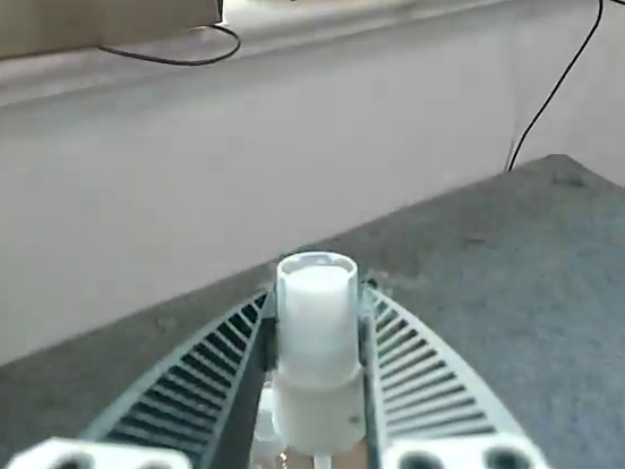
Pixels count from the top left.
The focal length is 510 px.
what is distance of the spot at <427, 398> to the camera
A rough figure will do. About 4 inches from the camera.
What's the as-the-crow-flies distance from the spot at <356, 245> to the spot at <427, 374>? A rough figure will do. That's roughly 20 inches.
Estimate how far from the lens the spot at <427, 374> is. A rough figure will do. I'd estimate 4 inches.
Which is closer to where the photo was taken from, the spot at <70, 182> or the spot at <581, 28>? The spot at <70, 182>, it seems.
